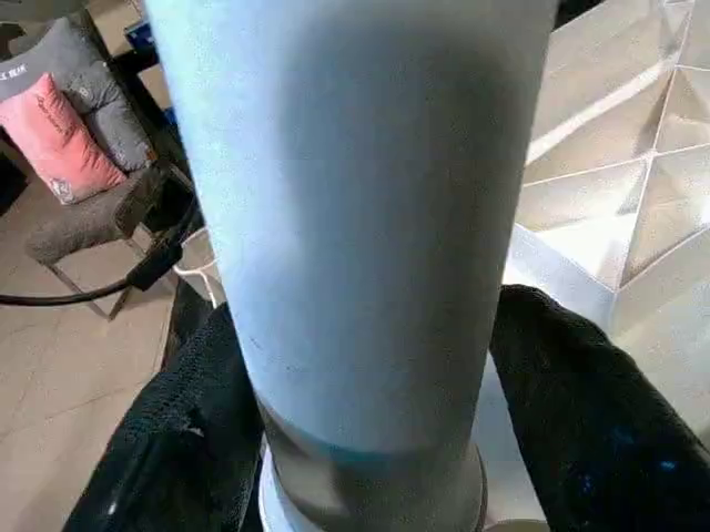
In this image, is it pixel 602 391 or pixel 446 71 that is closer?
pixel 446 71

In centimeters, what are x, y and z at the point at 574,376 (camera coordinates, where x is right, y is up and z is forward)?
(3.5, -1.7, 7.0)

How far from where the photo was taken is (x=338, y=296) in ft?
0.186

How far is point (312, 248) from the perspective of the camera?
0.175ft

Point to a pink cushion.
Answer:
(56,140)

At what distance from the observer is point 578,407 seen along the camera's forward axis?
0.068 m

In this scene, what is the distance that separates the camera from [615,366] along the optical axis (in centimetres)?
6.9

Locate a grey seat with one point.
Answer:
[94, 78]

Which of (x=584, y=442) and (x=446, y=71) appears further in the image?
(x=584, y=442)

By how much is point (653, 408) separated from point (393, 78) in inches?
2.23

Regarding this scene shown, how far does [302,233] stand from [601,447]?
0.168 ft

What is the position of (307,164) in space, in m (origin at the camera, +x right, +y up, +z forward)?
(-0.005, 0.012, 0.048)

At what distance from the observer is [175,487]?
0.199ft

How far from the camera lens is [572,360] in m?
0.072

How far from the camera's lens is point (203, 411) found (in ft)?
0.224

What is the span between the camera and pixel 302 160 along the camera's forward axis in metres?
0.048
